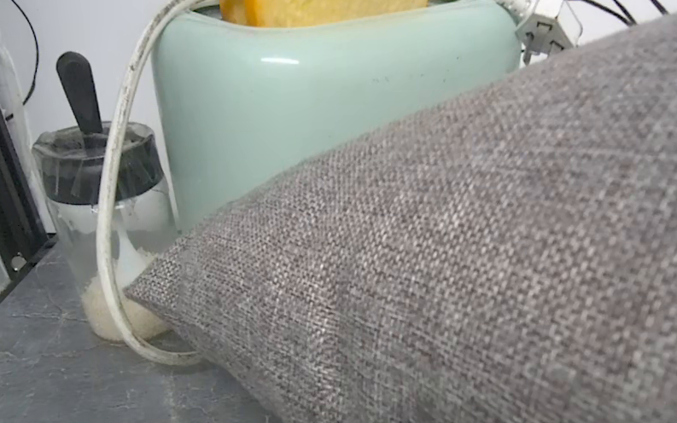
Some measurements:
Q1. quick check: the point at (174, 259) or the point at (58, 143) closer to cam? Use a full sentence.
A1. Of the point at (174, 259) and the point at (58, 143), the lower depth value goes to the point at (174, 259).

Q2. quick check: the point at (466, 332) or the point at (398, 44) closer to cam? Use a full sentence.
A2. Of the point at (466, 332) and the point at (398, 44), the lower depth value goes to the point at (466, 332).

Q3. quick check: the point at (411, 287) or the point at (199, 165) closer to cam? Use a full sentence.
A3. Of the point at (411, 287) and the point at (199, 165), the lower depth value goes to the point at (411, 287).

Q4. Given 0.05 meters, is the point at (447, 315) nearer the camera than that? Reply YES or NO.
A4. NO

Q5. Let me check the distance from the point at (398, 44) to the point at (411, 287). [metres] Use a full sentence.
A5. The point at (411, 287) lies at a distance from the point at (398, 44) of about 0.174 meters.

Q6. I'd like to know the distance between the point at (58, 143) and the point at (174, 259). [metres] Use a full sentence.
A6. Going straight from the point at (58, 143) to the point at (174, 259) covers 0.128 meters.

